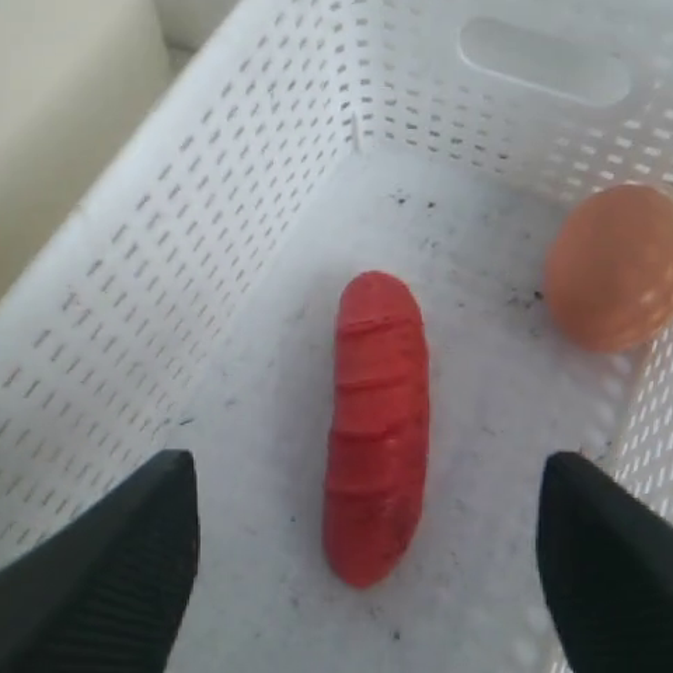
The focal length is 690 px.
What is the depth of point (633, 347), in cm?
22.3
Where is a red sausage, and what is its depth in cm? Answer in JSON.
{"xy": [379, 426], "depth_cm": 19.2}
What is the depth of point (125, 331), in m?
0.175
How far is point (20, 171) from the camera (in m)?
0.200
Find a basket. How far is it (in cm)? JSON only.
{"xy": [419, 140], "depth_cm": 25.4}
